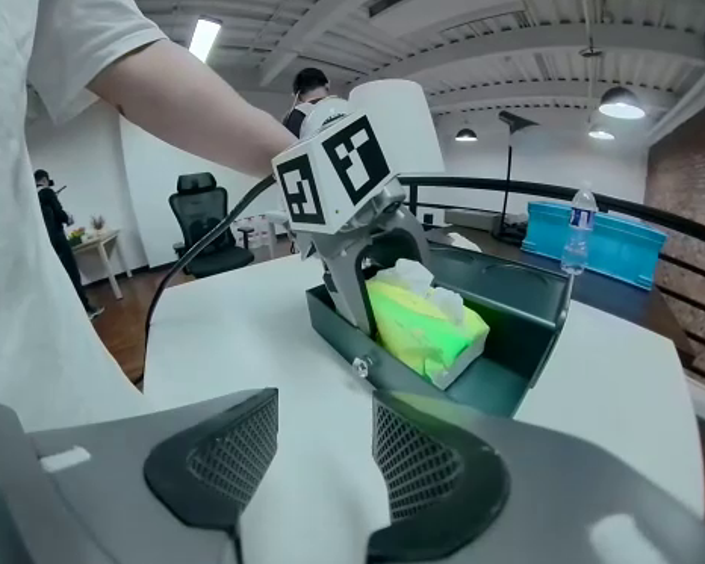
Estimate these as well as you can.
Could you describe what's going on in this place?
In a bright indoor room, a person's arm reaches toward a gripper device marked with black-and-white square patterns, which is over a dark container holding a yellow-green pack. The container sits on a white table, with the jaws of another gripper in the foreground. Behind are other people, an office chair and a bright blue bin.
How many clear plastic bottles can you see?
There is one clear plastic bottle.
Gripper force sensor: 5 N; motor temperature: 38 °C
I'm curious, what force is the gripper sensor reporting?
The gripper force sensor reads 5 N.
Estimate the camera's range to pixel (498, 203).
Depth: 3.641 metres.
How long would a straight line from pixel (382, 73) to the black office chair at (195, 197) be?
Somewhere around 4.185 metres.
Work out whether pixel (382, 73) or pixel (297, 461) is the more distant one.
That would be pixel (382, 73).
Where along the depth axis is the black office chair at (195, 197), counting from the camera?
Its depth is about 1.610 metres.
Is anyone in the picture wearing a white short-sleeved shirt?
Yes, someone on the left is.
